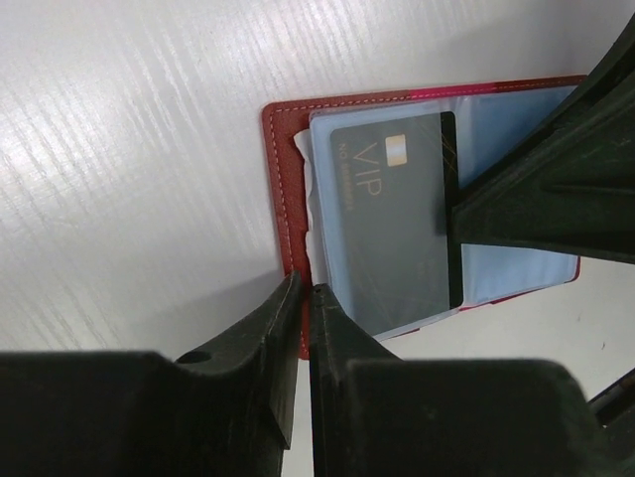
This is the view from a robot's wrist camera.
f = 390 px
<question>how long the dark grey credit card seen at (395, 166) is in inches?</question>
<answer>3.4</answer>
<question>Tell me the distance between the camera and the dark grey credit card seen at (395, 166). (in inches)</question>
<answer>6.0</answer>
